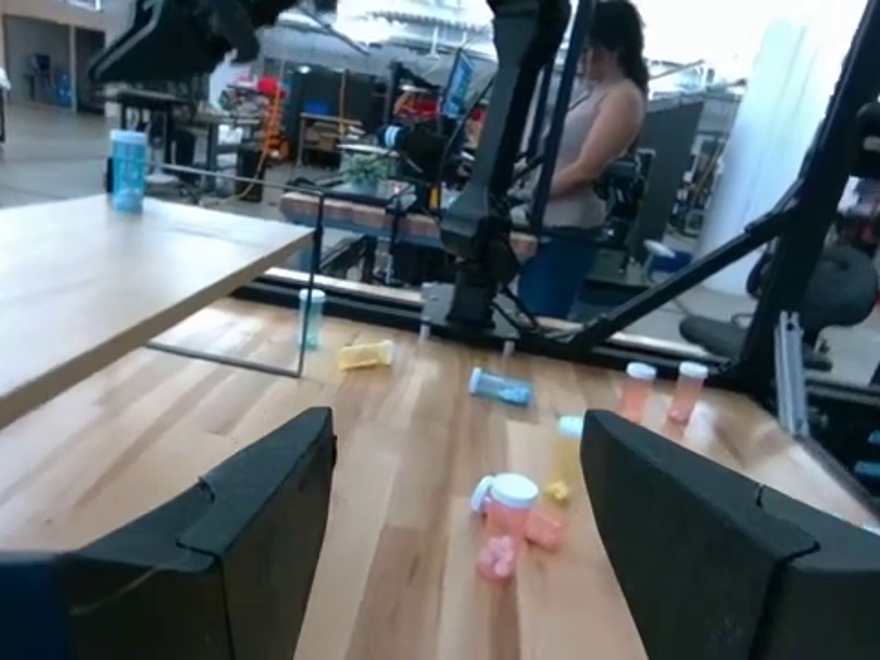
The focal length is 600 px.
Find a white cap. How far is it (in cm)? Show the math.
Pixel: (514, 492)
Endpoints: (491, 483), (535, 498)
Size in the image = √((535 - 491)² + (498 - 483)²) = 46 px
True size ≈ 2.6 cm
Depth = focal length × true size / size in the image = 600 × 2.6 / 46 = 33.9 cm
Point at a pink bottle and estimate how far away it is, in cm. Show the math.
Pixel: (693, 373)
Endpoints: (680, 422), (695, 363)
Size in the image = √((695 - 680)² + (422 - 363)²) = 61 px
True size ≈ 6.3 cm
Depth = focal length × true size / size in the image = 600 × 6.3 / 61 = 62.0 cm
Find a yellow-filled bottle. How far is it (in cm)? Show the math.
Pixel: (363, 356)
Endpoints: (339, 359), (393, 352)
Size in the image = √((393 - 339)² + (359 - 352)²) = 54 px
True size ≈ 5.9 cm
Depth = focal length × true size / size in the image = 600 × 5.9 / 54 = 65.6 cm
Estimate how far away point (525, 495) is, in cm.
34.1
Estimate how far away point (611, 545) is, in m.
0.095
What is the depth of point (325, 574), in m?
0.336
